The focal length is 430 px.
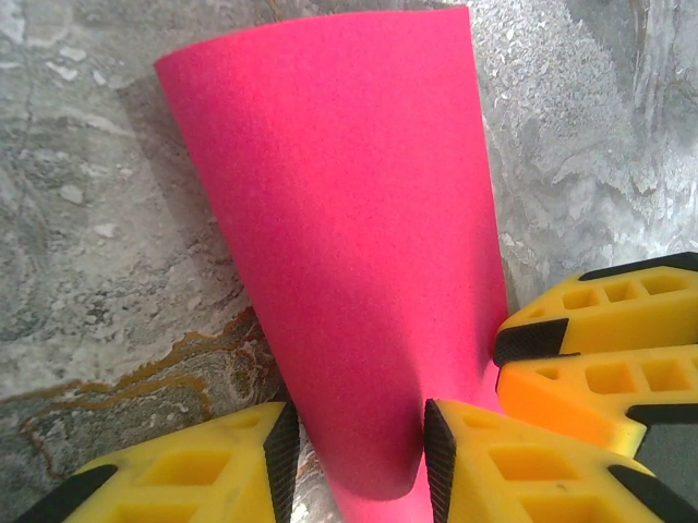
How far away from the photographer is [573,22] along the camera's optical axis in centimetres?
15.0

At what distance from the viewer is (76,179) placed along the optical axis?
0.06 m

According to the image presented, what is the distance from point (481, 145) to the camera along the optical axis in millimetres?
120

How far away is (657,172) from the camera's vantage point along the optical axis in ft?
0.76

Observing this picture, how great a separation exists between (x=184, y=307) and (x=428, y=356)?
0.06 meters

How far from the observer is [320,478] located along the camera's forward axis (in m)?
0.10

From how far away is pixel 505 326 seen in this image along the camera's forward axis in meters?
0.14

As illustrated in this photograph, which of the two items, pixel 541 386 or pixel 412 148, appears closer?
pixel 412 148

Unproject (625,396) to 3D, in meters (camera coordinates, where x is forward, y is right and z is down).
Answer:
(0.101, 0.065, 0.032)

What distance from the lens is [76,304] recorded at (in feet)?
0.21

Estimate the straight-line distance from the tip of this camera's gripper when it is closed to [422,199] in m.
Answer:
0.05

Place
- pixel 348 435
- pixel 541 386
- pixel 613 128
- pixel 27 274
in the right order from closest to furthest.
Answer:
pixel 27 274
pixel 348 435
pixel 541 386
pixel 613 128

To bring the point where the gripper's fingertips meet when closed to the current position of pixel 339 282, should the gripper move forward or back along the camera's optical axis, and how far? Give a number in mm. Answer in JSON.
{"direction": "back", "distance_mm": 18}

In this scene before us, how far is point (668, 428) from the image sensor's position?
0.09 metres

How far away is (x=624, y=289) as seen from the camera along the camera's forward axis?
0.14 metres

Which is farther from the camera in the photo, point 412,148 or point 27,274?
point 412,148

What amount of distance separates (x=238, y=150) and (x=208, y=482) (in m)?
0.05

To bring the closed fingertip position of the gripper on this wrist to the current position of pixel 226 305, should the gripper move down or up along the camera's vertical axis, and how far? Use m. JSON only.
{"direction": "up", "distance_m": 0.027}

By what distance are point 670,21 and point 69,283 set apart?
10.80 inches

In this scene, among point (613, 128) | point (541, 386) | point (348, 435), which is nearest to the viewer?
point (348, 435)

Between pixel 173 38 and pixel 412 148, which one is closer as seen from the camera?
pixel 173 38

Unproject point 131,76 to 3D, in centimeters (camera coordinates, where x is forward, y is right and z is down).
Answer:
(6.6, -3.5, -2.9)

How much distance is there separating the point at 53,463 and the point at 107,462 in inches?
0.44

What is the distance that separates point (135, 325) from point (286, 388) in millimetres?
35

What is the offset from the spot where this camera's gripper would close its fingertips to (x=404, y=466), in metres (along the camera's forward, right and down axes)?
(0.003, 0.010, 0.011)

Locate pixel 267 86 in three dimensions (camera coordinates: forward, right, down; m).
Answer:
(0.061, -0.012, -0.025)

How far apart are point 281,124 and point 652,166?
0.23 m
